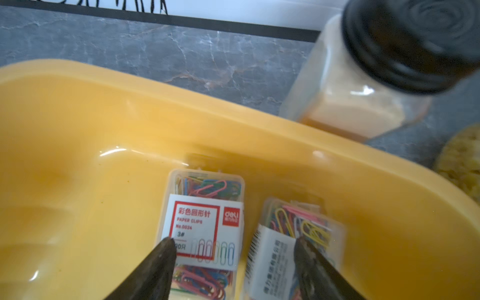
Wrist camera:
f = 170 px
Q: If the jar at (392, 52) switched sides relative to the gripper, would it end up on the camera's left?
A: yes
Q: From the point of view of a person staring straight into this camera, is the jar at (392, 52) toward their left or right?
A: left
